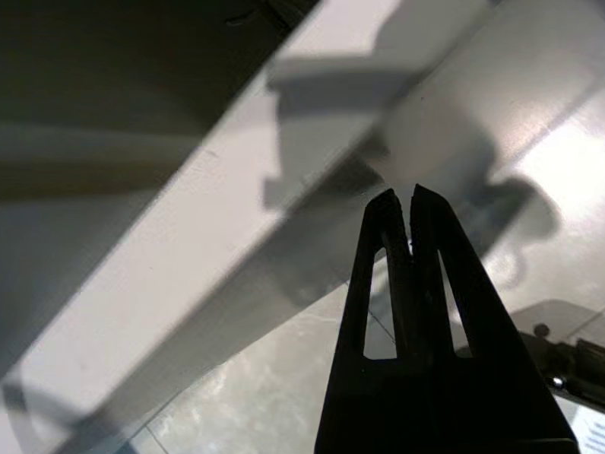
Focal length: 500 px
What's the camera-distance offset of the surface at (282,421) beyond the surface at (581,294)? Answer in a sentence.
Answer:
The gap is 22.2 centimeters.
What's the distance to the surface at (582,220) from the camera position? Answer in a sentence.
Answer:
The depth is 72.4 centimeters.
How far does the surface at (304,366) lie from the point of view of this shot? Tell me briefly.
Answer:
Roughly 92.5 centimeters.
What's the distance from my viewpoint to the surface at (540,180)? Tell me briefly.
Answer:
74.1 centimeters.
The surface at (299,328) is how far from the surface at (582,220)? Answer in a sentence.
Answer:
I get 52.5 centimeters.
